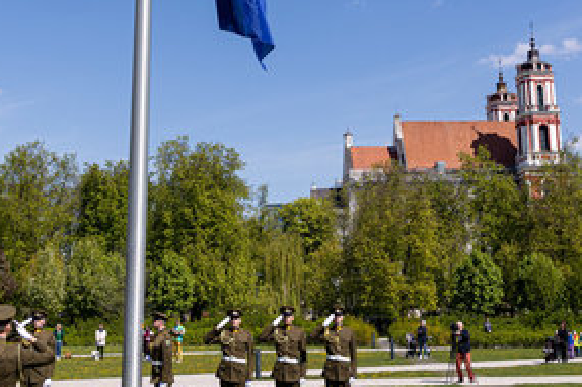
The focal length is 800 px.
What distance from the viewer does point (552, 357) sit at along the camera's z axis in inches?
1366

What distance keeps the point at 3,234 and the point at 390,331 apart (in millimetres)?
31930

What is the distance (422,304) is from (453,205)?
16965 mm

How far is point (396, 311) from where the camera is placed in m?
61.1

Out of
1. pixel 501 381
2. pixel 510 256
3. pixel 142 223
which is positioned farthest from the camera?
pixel 510 256

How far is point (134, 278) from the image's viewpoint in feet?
40.4

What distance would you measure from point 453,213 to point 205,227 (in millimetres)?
24398

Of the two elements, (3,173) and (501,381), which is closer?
(501,381)

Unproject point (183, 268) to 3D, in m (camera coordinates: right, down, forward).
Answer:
(-8.10, 5.50, 61.88)

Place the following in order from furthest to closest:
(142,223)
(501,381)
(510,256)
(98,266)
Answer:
(510,256) > (98,266) > (501,381) > (142,223)

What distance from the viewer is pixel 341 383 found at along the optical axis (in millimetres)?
13133

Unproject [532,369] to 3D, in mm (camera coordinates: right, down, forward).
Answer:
(8634, 6210, 29826)

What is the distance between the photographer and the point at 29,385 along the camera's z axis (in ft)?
45.2

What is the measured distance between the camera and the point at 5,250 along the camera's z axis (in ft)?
211

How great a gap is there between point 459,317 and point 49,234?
3398 cm

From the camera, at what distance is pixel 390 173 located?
2640 inches

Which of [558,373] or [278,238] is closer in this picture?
[558,373]

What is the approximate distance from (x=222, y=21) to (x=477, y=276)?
2079 inches

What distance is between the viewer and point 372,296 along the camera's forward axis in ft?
198

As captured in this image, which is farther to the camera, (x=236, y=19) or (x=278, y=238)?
(x=278, y=238)

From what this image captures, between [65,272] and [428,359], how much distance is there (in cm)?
3043

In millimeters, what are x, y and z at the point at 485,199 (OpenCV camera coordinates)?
(18592, 442, 77547)

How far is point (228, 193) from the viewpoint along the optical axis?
220 feet
